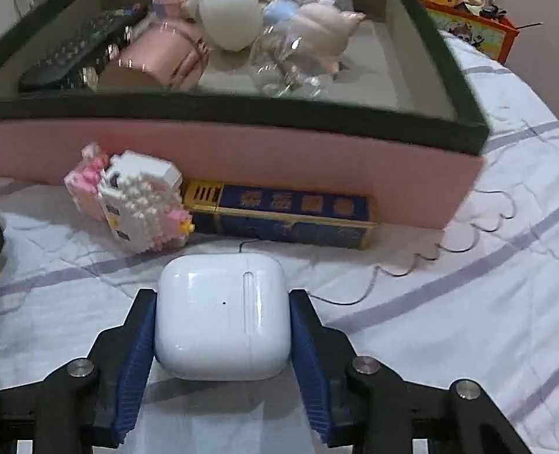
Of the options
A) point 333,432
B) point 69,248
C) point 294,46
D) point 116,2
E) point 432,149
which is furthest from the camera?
point 116,2

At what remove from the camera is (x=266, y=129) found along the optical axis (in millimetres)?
124

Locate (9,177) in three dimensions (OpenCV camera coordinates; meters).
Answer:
(-0.154, -0.028, 0.163)

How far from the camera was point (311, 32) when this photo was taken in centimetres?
19.8

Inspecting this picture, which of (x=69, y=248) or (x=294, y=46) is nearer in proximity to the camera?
(x=69, y=248)

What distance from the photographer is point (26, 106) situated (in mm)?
122

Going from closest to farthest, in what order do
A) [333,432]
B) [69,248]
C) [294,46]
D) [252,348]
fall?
1. [333,432]
2. [252,348]
3. [69,248]
4. [294,46]

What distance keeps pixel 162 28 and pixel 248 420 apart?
194 millimetres

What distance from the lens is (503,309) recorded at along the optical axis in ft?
0.446

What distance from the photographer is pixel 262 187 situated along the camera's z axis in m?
0.147

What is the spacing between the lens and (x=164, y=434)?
0.346ft

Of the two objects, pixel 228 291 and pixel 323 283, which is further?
pixel 323 283

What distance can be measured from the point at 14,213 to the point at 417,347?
0.202 metres

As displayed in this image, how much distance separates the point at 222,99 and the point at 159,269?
7.4 centimetres

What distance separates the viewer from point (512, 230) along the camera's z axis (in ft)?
0.522

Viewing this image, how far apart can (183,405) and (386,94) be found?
0.203m

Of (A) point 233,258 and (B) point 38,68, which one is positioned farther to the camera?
(B) point 38,68

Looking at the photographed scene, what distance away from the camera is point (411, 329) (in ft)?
0.433

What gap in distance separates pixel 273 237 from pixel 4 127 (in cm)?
14.0

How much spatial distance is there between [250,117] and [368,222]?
0.061 meters

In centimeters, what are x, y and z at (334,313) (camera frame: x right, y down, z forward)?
(2.2, 3.3, 13.5)

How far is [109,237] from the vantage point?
5.90 inches

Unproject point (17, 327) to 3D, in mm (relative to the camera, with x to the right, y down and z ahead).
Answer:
(-110, 46, 120)
